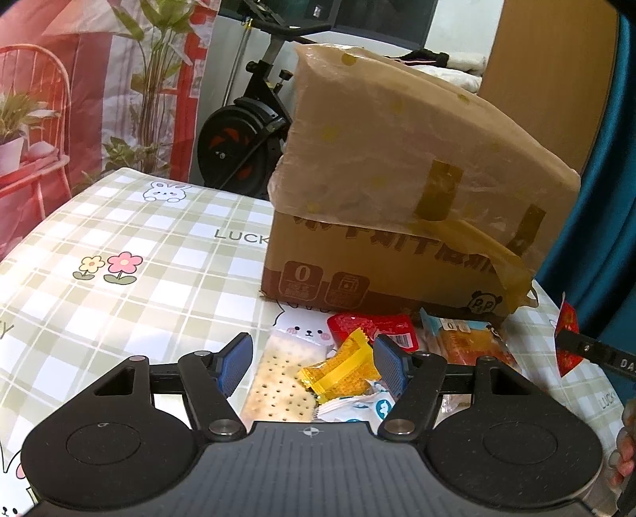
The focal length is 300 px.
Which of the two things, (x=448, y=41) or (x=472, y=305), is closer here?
(x=472, y=305)

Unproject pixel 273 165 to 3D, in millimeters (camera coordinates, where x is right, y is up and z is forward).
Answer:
(-167, 440, 1178)

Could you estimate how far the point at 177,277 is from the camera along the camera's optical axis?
0.281 metres

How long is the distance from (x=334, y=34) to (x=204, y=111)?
746mm

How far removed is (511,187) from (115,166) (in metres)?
0.984

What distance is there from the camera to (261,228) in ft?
1.306

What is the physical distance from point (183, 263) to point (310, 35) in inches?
54.14

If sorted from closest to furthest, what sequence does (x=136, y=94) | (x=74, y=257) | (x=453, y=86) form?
(x=453, y=86) < (x=74, y=257) < (x=136, y=94)

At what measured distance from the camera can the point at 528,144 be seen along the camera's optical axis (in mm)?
183

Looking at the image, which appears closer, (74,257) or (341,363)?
(341,363)

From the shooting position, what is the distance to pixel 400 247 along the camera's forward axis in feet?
0.815

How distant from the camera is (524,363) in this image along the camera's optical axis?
296 millimetres

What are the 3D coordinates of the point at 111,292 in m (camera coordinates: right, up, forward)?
(-0.195, -0.020, 0.238)

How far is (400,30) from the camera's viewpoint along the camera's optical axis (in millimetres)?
1008

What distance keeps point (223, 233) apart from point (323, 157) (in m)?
0.202

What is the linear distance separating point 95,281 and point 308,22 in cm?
160.3

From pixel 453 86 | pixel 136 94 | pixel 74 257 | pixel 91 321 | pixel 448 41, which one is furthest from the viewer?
pixel 448 41

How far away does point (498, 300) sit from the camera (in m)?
0.285

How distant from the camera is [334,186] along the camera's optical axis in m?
0.218

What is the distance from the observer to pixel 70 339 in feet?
0.601

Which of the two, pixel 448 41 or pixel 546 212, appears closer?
pixel 546 212

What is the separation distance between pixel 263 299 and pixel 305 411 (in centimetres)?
13.2

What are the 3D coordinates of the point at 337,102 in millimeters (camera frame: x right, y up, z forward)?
(17, 117, 180)
